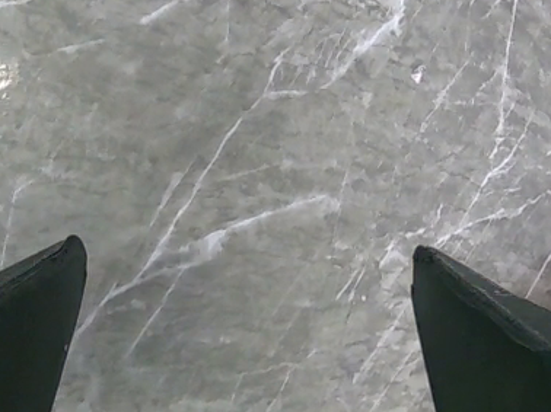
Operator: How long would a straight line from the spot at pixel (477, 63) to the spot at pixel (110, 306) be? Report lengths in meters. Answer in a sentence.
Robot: The actual distance between the spot at pixel (477, 63) and the spot at pixel (110, 306) is close to 0.314 m.
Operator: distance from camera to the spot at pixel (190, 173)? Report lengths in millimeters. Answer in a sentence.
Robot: The estimated depth of the spot at pixel (190, 173) from the camera is 328 mm.
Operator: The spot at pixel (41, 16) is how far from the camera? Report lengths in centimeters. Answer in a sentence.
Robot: From the viewpoint of this photo, the spot at pixel (41, 16) is 28.2 cm away.
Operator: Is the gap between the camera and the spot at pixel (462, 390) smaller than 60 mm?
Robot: no
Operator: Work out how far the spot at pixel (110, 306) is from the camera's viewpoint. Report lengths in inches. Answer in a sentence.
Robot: The spot at pixel (110, 306) lies at roughly 12.4 in from the camera.
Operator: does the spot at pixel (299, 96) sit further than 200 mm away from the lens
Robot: yes
